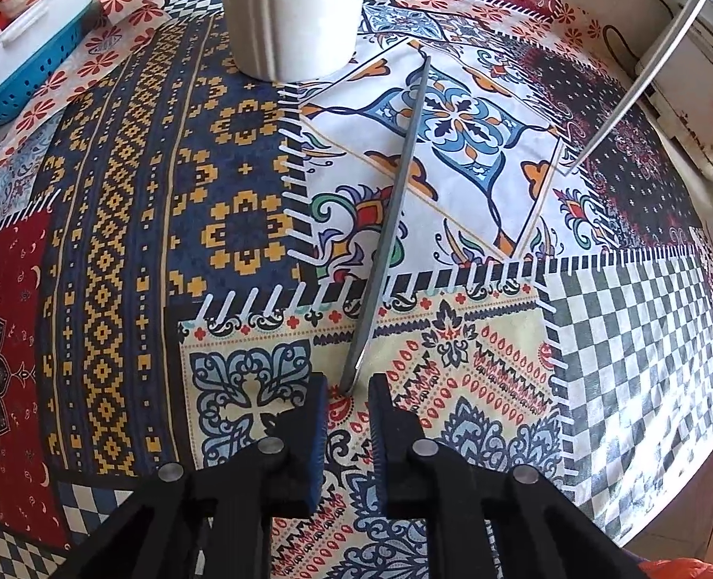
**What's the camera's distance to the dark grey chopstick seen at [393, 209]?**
15.3cm.

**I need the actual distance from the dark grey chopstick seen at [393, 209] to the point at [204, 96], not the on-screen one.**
14.1cm.

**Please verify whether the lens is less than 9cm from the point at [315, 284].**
Nope.

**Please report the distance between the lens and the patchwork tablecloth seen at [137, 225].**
13.4cm.

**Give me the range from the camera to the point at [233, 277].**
13.4cm.

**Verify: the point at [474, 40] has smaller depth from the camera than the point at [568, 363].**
Nope.

